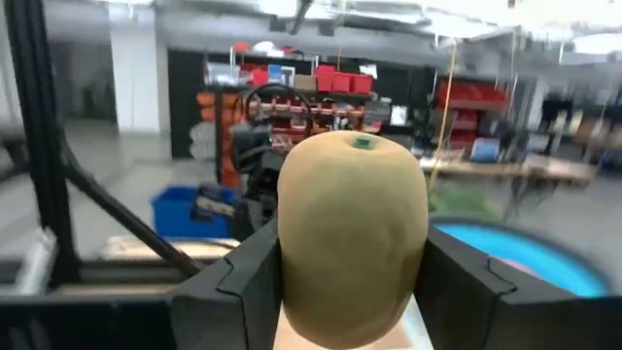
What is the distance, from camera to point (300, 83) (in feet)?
7.095

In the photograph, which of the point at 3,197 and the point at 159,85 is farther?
the point at 159,85

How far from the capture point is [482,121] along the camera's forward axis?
4.599 meters

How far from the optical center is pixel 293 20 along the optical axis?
4475 millimetres

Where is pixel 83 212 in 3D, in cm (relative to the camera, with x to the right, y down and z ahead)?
(-213.4, 32.7, 290.0)

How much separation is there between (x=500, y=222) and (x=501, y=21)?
16.597 feet

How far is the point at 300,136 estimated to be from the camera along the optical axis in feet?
7.440

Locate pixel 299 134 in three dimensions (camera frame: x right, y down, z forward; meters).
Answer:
(-0.090, -0.306, 2.269)

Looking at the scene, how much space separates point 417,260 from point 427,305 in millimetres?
13

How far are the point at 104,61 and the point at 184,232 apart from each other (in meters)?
3.770

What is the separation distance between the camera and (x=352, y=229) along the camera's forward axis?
0.256 ft

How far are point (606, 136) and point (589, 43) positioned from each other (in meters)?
1.418

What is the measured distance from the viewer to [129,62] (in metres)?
4.570

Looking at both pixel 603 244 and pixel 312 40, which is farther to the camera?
pixel 312 40

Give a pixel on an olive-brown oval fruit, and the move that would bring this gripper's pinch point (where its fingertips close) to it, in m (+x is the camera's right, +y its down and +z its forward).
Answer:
(354, 238), offset (0.000, -0.003, -0.031)

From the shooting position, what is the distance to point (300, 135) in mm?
2266

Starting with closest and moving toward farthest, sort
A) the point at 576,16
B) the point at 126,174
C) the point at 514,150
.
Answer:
the point at 514,150 → the point at 126,174 → the point at 576,16

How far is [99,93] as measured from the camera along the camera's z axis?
4.682 metres
